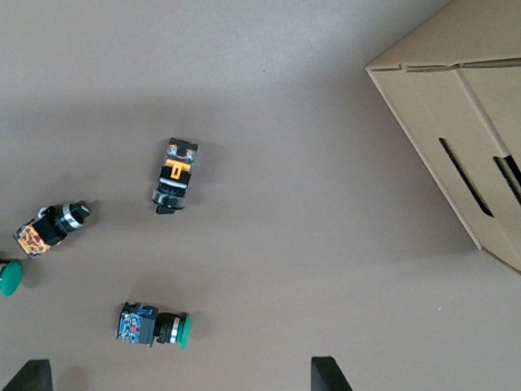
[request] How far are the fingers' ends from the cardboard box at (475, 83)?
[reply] The cardboard box at (475, 83) is 0.239 meters away.
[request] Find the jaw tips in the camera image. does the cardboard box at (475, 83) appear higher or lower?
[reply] The cardboard box at (475, 83) is higher in the camera image.
